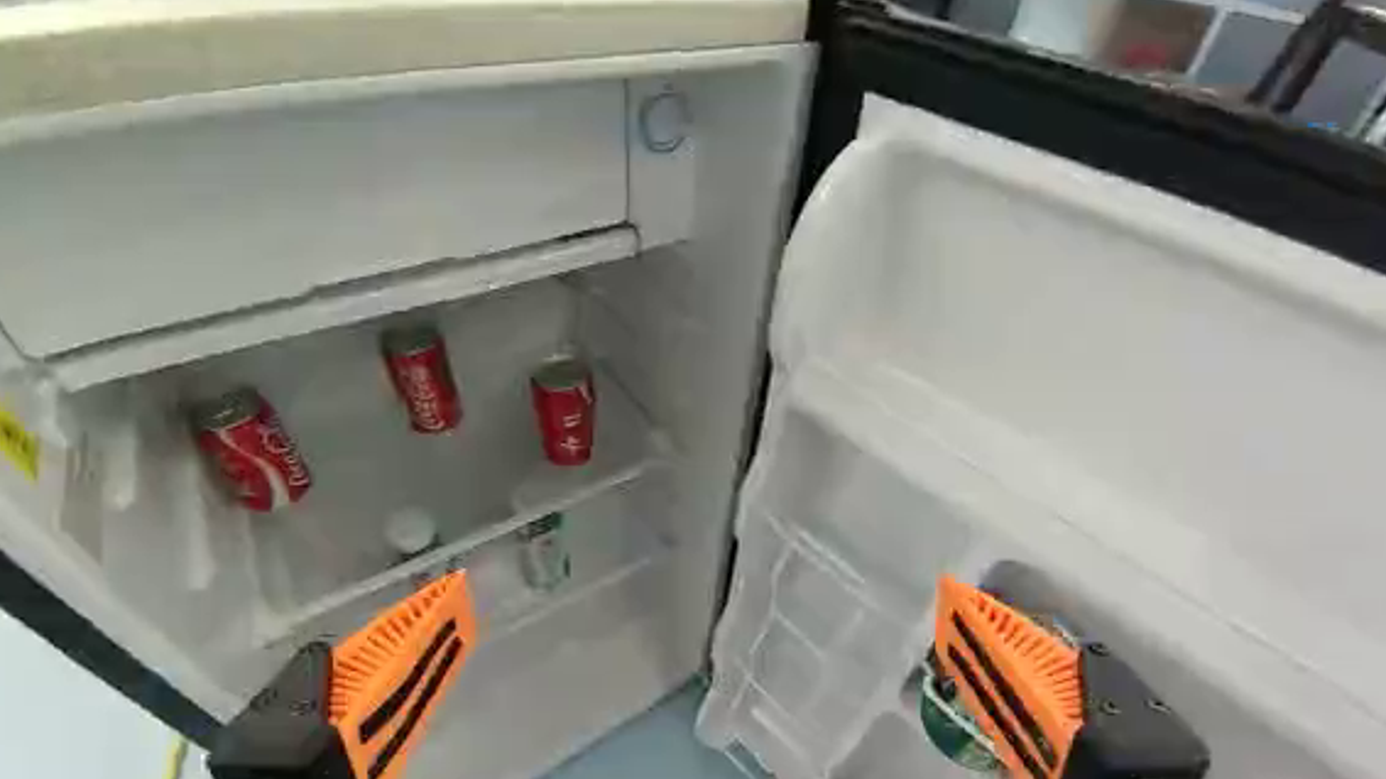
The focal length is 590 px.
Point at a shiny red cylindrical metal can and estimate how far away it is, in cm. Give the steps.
Pixel: (564, 380)
Endpoints: (563, 358), (563, 464)
Apparent size = 464 - 358 = 106 px
Actual size ~ 10.5 cm
Depth = focal length * actual size / apparent size = 590 * 10.5 / 106 = 58.4 cm
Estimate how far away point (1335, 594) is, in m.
0.232
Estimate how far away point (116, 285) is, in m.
0.271
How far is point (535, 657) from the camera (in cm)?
84.3
